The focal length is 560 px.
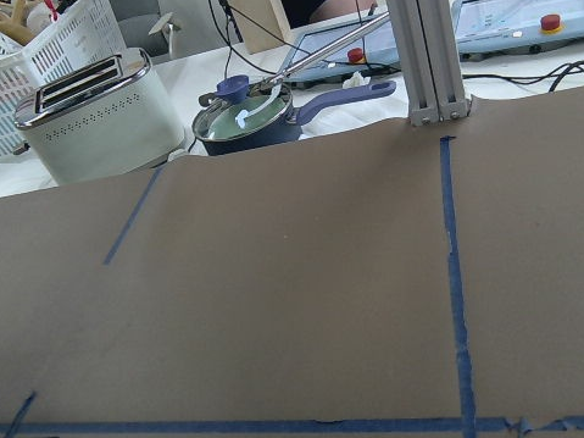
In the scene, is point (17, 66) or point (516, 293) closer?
point (516, 293)

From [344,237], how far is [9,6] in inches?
42.95

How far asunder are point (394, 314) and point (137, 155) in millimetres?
643

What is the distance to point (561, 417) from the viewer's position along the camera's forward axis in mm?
371

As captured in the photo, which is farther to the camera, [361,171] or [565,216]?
[361,171]

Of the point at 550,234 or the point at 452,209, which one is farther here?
the point at 452,209

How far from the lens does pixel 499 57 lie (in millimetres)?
917

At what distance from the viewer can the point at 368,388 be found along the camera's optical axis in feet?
1.421

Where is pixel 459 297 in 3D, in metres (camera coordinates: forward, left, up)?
(0.470, -0.138, -0.064)

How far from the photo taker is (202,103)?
3.039 feet

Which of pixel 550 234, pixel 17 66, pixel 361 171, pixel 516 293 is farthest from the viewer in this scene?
pixel 17 66

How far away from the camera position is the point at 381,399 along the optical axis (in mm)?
424

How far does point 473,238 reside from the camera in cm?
51.2

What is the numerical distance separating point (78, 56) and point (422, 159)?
0.957 m

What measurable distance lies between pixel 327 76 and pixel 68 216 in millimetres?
518

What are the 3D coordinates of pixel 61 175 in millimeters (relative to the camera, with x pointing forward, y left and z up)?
(960, 395, 75)

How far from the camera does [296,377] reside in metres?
0.462

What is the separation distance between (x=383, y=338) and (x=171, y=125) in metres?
0.652

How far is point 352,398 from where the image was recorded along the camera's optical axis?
43.1 centimetres

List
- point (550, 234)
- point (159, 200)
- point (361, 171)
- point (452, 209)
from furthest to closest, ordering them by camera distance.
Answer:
1. point (159, 200)
2. point (361, 171)
3. point (452, 209)
4. point (550, 234)

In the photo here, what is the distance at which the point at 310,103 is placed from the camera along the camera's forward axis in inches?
33.62

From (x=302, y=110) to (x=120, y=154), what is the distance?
337 millimetres

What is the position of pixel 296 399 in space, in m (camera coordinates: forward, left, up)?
(0.448, -0.004, -0.141)
